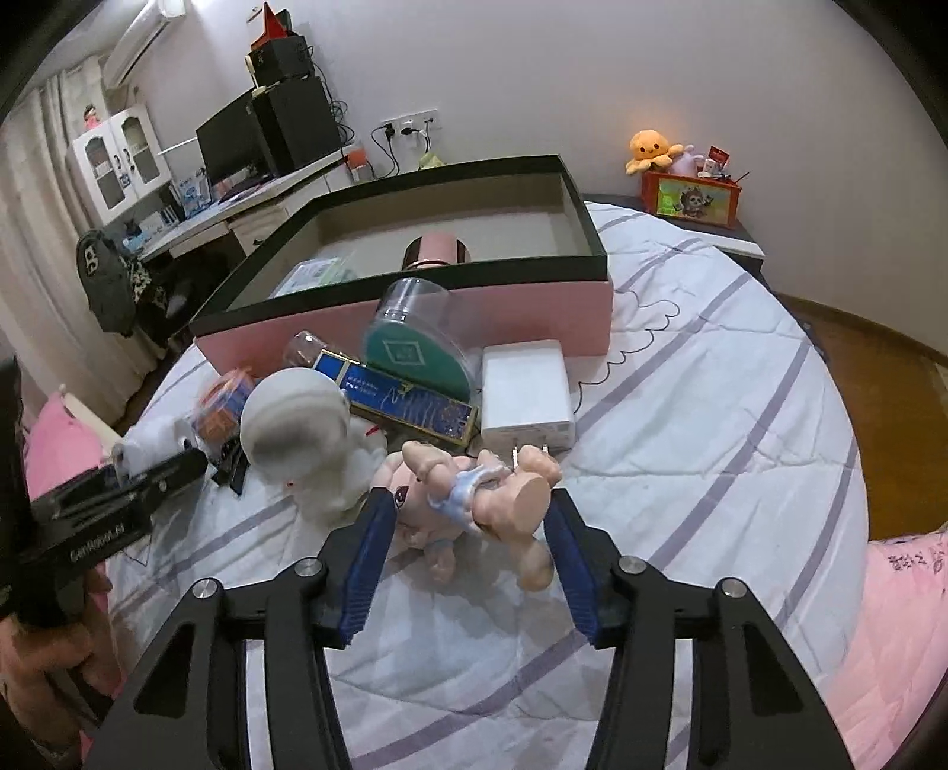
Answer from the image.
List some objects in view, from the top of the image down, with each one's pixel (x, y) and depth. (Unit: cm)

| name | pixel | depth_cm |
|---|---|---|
| orange octopus plush toy | [650, 148] | 81.2 |
| red storage box | [708, 201] | 83.3 |
| pink and black box | [515, 240] | 28.6 |
| green round container | [405, 339] | 14.5 |
| blue and gold box | [381, 397] | 15.9 |
| white astronaut figurine | [298, 430] | 12.1 |
| baby doll figurine | [441, 496] | 10.7 |

